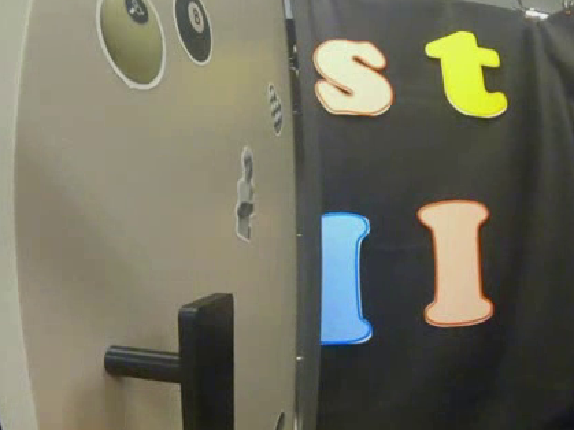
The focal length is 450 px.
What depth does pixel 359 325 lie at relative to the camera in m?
0.891

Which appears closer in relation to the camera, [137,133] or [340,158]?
[137,133]

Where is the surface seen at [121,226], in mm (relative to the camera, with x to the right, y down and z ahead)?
(-55, 3, 137)

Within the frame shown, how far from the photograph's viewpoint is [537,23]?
0.999 m

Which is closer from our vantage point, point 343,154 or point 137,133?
point 137,133

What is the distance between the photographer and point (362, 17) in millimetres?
1022

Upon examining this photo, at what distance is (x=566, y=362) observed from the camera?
83.5 cm

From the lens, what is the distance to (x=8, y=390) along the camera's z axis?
0.088 m

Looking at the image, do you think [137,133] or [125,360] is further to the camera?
[137,133]

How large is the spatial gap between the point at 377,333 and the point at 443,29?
2.938 feet

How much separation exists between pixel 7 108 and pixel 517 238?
102.7 centimetres

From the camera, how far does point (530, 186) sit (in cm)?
93.4

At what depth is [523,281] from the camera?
0.895m

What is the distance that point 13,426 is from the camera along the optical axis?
3.42 inches

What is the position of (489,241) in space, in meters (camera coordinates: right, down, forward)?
(0.467, 0.052, 0.921)

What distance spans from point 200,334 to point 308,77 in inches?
16.05

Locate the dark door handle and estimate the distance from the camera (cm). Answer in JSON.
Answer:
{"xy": [204, 393], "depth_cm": 11.3}

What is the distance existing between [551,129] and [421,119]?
1.170 feet
